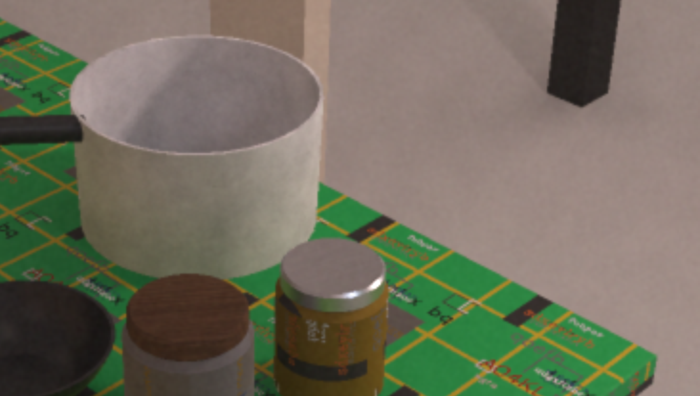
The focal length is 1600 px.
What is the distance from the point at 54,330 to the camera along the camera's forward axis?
1.156 meters

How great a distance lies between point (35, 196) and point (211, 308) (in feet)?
1.322

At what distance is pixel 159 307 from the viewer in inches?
38.64

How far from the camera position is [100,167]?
1215 millimetres

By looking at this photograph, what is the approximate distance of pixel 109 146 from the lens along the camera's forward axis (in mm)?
1195

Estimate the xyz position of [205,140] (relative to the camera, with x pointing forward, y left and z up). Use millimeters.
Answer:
(1393, 126, 50)

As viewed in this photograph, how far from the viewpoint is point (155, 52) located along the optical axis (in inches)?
52.76

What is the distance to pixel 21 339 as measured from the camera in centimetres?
115.6

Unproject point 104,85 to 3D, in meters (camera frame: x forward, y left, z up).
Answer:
(1.316, 0.203, 0.093)

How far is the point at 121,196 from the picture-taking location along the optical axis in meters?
1.214

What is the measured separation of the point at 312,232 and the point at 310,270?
0.753 ft

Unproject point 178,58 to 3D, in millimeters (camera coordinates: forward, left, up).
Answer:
(1350, 145, 118)

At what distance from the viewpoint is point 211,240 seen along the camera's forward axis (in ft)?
4.004

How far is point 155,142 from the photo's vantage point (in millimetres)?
1382
